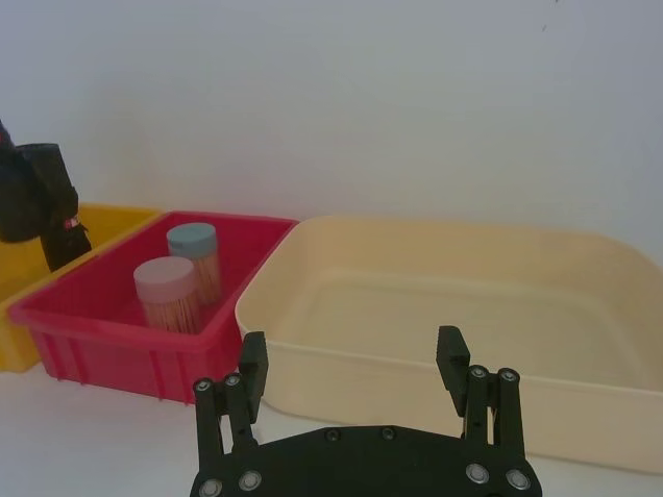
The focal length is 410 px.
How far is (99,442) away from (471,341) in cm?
32.8

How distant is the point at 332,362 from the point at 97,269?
0.915ft

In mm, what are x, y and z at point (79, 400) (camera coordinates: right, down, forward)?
(-205, 124, 333)

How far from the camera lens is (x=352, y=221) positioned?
0.497 metres

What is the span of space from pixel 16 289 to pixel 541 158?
0.647 m

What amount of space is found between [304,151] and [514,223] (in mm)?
283

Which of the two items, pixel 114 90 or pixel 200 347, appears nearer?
pixel 200 347

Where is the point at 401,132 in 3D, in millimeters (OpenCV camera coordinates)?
(86, -141, 501)

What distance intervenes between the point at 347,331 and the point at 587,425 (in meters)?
0.218

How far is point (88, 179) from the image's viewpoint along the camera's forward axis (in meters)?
0.615

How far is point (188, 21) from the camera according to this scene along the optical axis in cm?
49.3

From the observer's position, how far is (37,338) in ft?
1.094

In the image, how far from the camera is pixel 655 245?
50.1cm

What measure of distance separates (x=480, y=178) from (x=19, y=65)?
63.5 cm

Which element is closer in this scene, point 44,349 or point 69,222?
point 44,349

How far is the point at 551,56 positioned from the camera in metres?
0.440

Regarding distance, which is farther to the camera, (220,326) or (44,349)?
(44,349)

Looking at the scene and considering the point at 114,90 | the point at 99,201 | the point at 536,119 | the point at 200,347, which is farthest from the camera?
the point at 99,201

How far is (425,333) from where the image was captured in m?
0.414

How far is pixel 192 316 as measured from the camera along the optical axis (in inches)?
14.70

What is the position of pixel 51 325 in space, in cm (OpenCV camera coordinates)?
(-21.2, 5.8, 30.9)

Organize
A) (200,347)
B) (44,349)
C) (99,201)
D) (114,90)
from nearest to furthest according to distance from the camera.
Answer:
(200,347) → (44,349) → (114,90) → (99,201)

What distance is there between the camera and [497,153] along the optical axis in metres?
0.490
